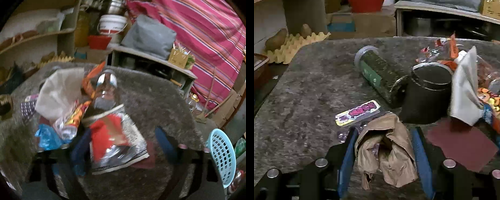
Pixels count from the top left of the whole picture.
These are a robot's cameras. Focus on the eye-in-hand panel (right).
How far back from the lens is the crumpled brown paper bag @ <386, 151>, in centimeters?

11.0 centimeters.

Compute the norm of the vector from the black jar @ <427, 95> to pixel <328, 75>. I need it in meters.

They're about 0.221 meters apart.

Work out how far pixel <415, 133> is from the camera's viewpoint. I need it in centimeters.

I'd estimate 10.9 centimeters.

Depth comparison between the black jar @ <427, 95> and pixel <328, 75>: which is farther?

Pixel <328, 75> is further away.

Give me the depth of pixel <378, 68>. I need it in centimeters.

Looks like 26.8 centimeters.

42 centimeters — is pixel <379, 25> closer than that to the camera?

no

